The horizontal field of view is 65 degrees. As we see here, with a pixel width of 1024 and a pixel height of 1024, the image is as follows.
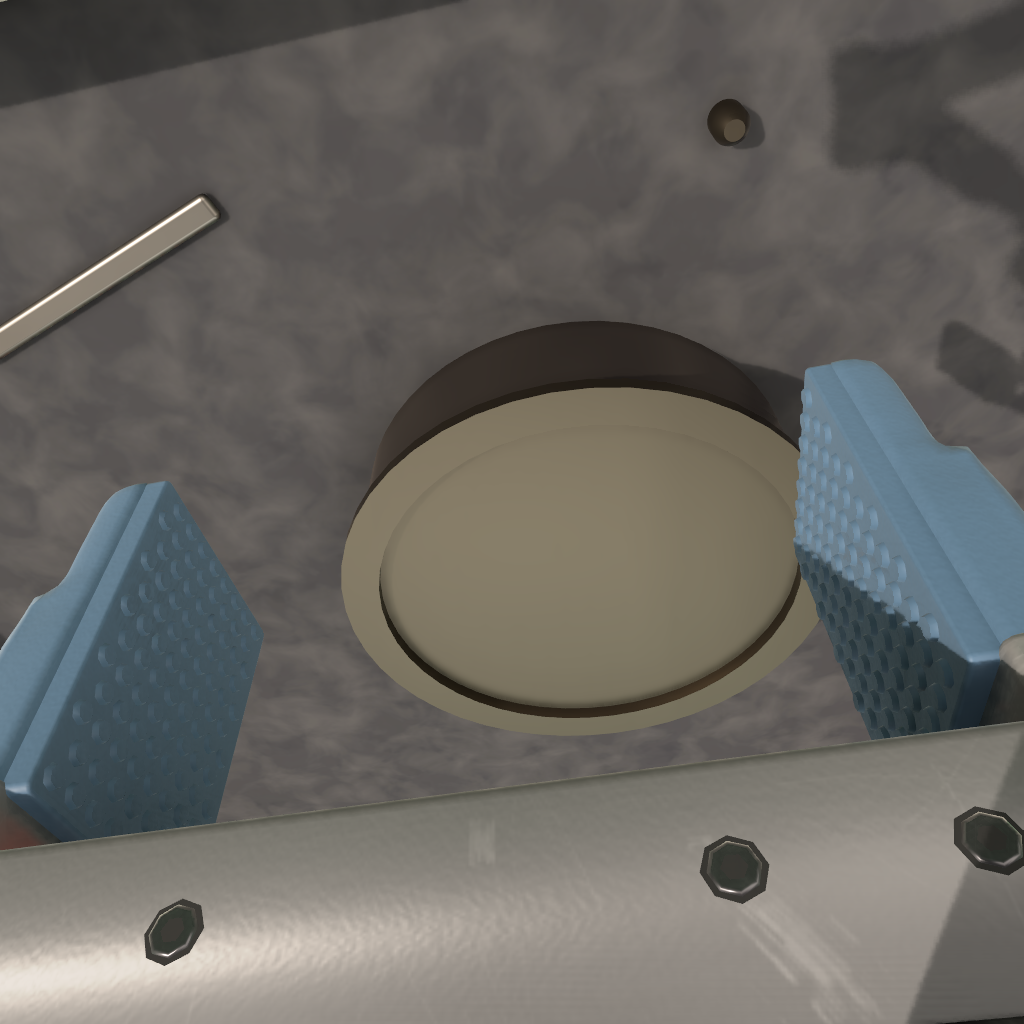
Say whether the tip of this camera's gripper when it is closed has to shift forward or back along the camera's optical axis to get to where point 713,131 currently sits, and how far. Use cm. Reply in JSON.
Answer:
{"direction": "forward", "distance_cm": 33.5}

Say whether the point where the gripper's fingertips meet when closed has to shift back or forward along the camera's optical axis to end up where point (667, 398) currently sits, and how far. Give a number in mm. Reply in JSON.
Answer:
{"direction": "forward", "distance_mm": 354}

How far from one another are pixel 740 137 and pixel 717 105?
0.025m

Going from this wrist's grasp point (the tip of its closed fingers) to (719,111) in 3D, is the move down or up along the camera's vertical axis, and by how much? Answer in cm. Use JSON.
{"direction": "up", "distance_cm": 22.9}

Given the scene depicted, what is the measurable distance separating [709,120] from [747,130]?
2.3 centimetres

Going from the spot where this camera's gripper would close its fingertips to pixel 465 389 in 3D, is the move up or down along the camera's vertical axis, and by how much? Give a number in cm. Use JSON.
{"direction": "up", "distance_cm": 8.2}

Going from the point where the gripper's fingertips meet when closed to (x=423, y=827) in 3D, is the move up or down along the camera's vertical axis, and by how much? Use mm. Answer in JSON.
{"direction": "down", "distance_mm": 25}

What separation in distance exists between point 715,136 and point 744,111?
20 millimetres

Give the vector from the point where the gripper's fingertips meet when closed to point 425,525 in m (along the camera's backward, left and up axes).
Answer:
(-0.431, 0.058, -0.009)

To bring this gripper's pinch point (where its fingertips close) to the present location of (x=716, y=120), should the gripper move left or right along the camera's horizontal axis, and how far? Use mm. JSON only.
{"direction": "right", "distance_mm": 119}

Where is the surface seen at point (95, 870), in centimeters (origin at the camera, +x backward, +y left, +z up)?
(-6.8, 3.5, -3.0)

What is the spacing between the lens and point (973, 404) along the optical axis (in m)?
0.615

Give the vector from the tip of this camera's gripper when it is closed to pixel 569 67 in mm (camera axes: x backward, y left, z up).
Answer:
(-325, -35, 251)

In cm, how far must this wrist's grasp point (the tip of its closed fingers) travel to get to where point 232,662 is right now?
5.1

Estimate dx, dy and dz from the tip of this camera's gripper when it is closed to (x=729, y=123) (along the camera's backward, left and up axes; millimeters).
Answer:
(-325, -125, 220)

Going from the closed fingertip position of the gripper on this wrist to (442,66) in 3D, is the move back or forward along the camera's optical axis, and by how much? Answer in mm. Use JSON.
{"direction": "forward", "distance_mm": 323}

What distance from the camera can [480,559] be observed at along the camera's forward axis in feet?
1.921

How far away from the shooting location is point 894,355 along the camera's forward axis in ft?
1.918

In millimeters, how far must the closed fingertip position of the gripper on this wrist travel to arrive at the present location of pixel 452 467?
388

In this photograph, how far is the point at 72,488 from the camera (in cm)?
64.8
